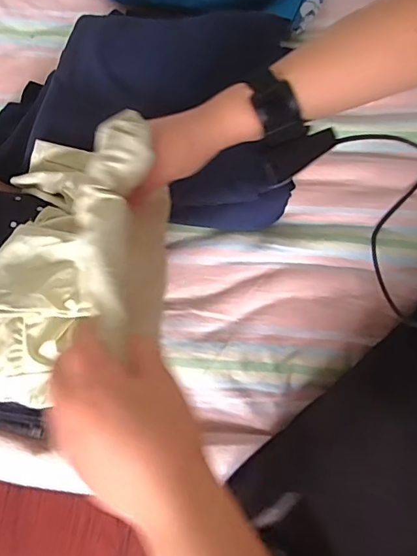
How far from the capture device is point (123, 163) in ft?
1.14

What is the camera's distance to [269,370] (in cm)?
62.5

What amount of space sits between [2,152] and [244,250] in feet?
1.20

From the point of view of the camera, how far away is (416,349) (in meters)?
0.55

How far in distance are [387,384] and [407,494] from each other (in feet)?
0.29

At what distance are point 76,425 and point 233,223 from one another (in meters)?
0.36

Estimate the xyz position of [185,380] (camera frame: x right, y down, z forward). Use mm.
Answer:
(-31, 105, 624)

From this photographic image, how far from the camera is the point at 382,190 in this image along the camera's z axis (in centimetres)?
64.8

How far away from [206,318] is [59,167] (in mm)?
259

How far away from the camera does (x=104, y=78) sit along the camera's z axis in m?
0.58

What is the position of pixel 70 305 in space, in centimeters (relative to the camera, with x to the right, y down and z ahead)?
(-13.3, 1.9, 47.2)

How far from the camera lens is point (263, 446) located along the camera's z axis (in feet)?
2.03

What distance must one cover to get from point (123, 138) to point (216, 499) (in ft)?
0.75

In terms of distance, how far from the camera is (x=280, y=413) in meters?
0.62

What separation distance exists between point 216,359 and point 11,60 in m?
0.55

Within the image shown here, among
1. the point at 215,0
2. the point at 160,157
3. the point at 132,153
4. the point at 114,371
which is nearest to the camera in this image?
the point at 114,371

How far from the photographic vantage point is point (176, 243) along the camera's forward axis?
646 millimetres

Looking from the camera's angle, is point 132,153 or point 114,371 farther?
point 132,153

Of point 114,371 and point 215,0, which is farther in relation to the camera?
point 215,0

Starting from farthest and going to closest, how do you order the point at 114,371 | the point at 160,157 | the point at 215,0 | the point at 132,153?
the point at 215,0
the point at 160,157
the point at 132,153
the point at 114,371

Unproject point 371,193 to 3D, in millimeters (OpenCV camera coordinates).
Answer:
(214, -120, 649)

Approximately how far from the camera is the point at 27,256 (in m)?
0.47
